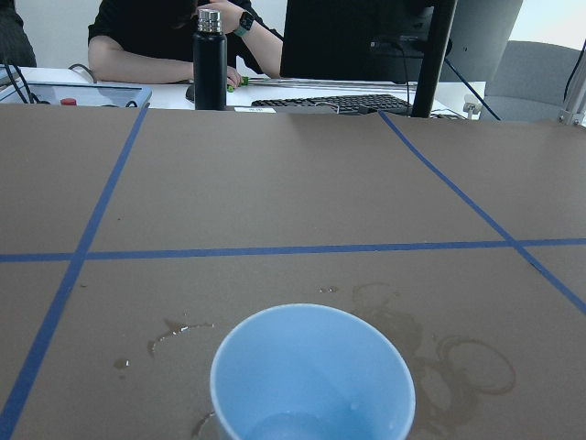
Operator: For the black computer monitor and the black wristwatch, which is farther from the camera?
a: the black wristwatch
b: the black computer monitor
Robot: a
